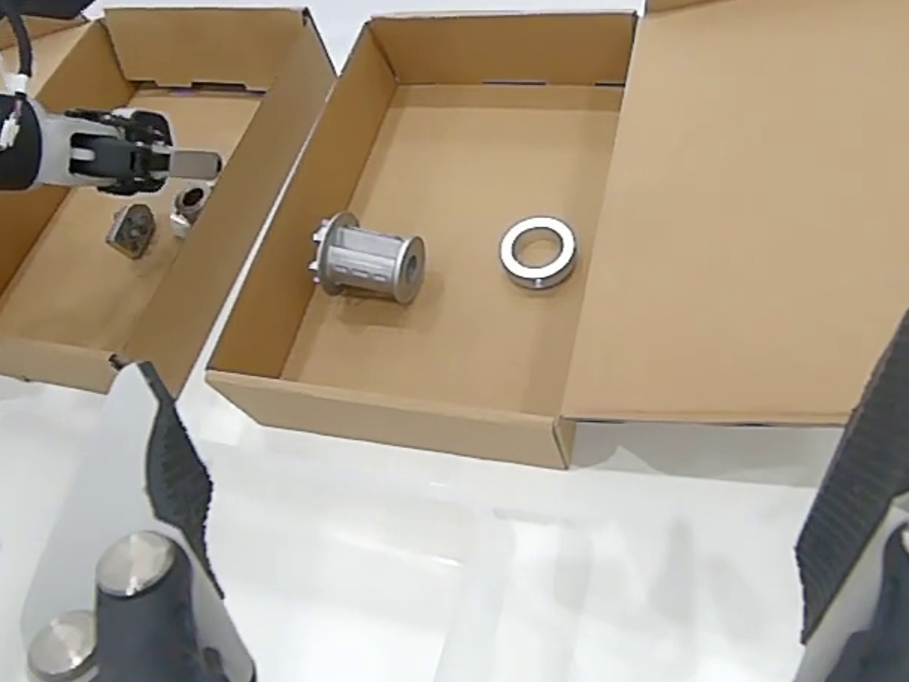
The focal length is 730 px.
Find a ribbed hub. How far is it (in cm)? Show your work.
Position in the image: (367, 257)
Endpoints: (316, 250), (424, 267)
Apparent size = sqrt((424 - 316)^2 + (267 - 250)^2) = 109 px
Real size: about 6.7 cm
Distance = focal length * real size / apparent size = 730 * 6.7 / 109 = 44.9 cm
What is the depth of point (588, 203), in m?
0.482
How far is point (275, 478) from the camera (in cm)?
43.2
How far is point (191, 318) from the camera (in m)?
0.475
